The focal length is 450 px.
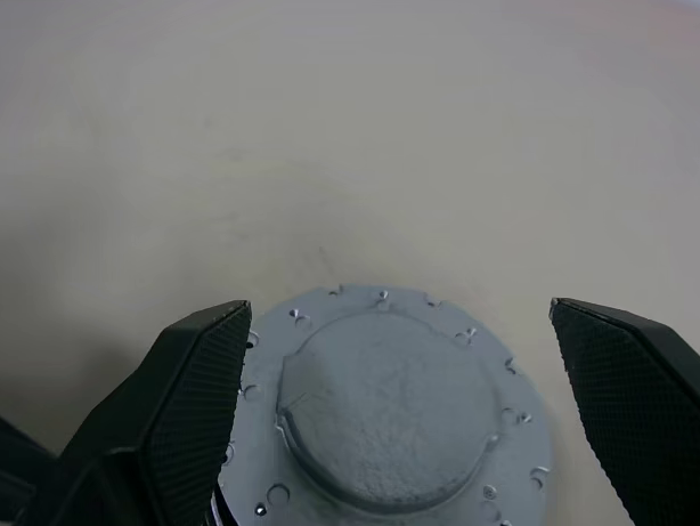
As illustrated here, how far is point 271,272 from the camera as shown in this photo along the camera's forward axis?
19.6cm

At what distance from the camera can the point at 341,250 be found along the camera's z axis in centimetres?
20.8

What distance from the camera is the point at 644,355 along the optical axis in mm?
71

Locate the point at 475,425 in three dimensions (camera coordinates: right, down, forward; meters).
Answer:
(0.033, 0.043, 0.118)

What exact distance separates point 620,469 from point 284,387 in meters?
0.079

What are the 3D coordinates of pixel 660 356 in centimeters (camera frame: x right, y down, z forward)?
(4.8, 1.5, 6.9)

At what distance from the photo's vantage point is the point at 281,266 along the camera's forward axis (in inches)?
7.82

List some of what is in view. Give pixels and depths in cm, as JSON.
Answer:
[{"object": "light-grey lid", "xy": [391, 414], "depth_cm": 11.6}]

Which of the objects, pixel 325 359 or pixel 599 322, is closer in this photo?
pixel 599 322

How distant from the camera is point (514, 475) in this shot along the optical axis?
117mm

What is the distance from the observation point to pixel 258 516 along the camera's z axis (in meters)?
0.106

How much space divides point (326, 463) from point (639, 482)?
0.216 ft

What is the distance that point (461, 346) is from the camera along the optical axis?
0.133 meters

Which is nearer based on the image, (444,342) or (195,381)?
(195,381)

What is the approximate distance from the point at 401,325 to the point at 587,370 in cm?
5.7

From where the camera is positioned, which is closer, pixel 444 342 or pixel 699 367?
pixel 699 367

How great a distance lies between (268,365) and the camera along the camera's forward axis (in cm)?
12.9

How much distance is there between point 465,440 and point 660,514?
53 mm
